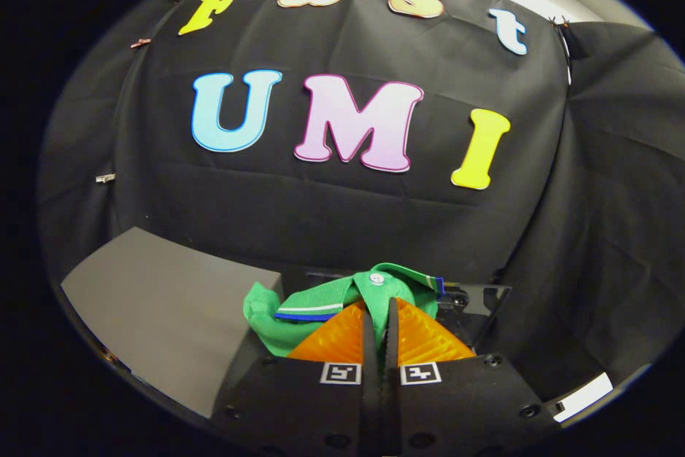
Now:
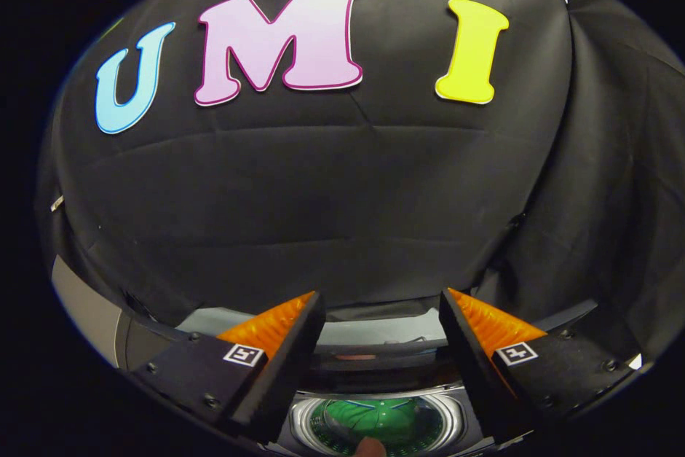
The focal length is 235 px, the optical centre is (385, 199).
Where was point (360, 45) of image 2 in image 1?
[411, 144]
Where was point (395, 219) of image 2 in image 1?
[412, 261]
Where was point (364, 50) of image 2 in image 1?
[413, 147]
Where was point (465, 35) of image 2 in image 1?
[477, 139]
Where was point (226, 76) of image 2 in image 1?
[322, 143]
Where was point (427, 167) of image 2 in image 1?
[439, 228]
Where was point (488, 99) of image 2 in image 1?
[485, 186]
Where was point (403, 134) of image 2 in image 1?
[428, 206]
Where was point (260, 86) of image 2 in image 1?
[345, 158]
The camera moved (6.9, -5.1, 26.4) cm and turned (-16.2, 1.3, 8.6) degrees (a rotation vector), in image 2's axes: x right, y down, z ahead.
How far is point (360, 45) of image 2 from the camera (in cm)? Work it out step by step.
In image 1: (411, 144)
Lens distortion: too large to triangulate
Depth ≈ 33.7 cm
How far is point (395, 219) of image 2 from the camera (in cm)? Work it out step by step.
In image 1: (412, 261)
Lens distortion: too large to triangulate
Depth ≈ 57.3 cm
